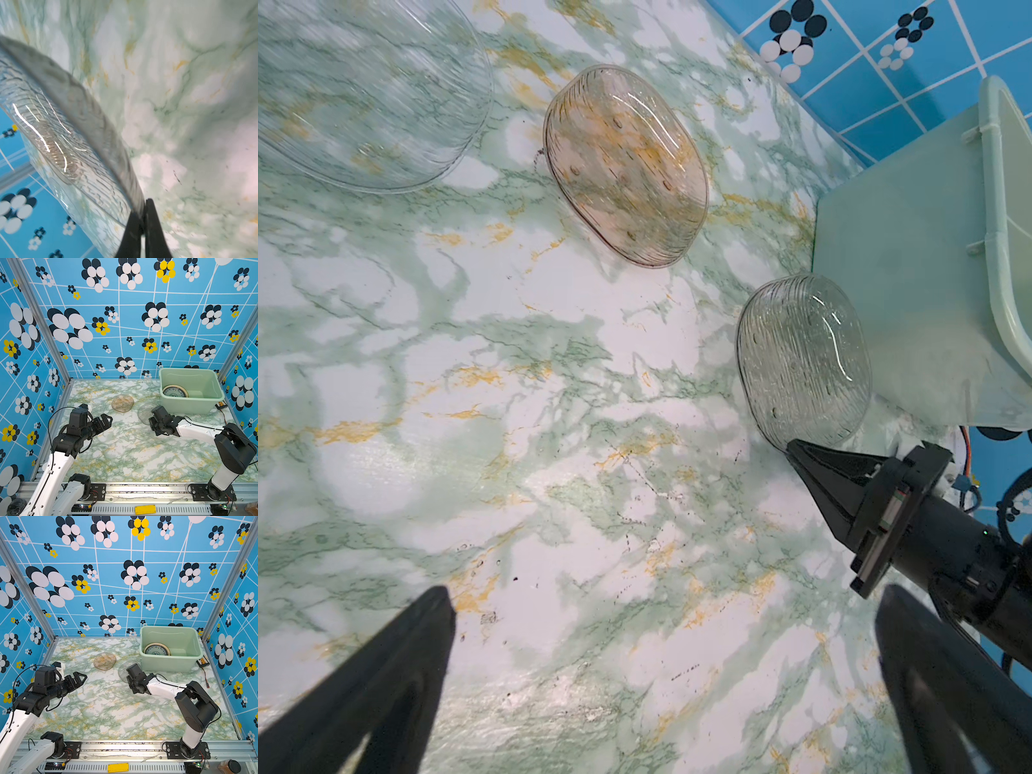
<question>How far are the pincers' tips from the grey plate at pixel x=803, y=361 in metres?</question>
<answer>0.423 metres</answer>
